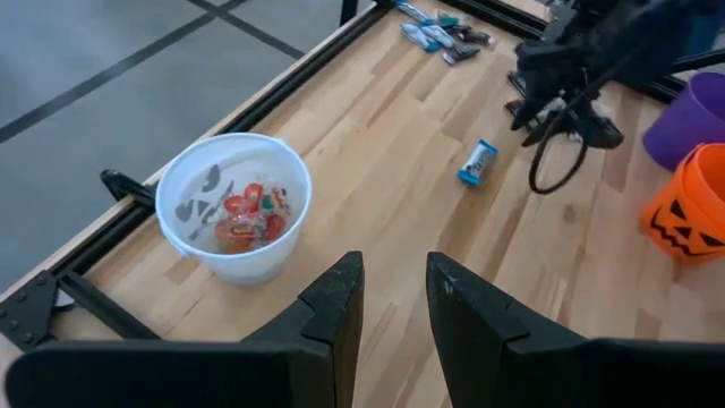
The camera is separated from the white basket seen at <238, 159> by 0.419 meters.
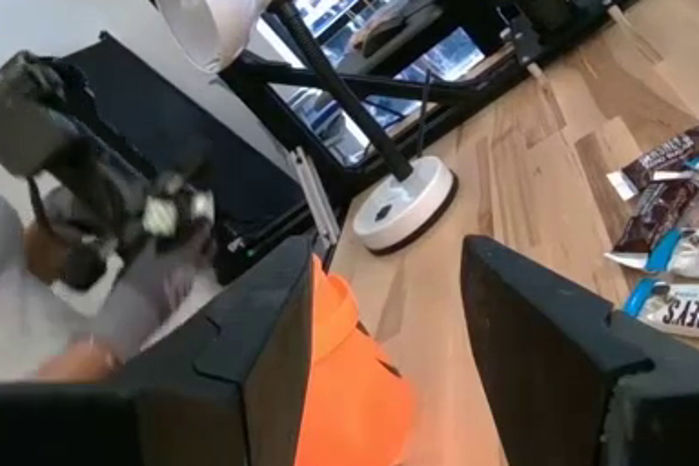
The camera is separated from the dark brown candy bar seen at <663, 202> by 0.369 meters.
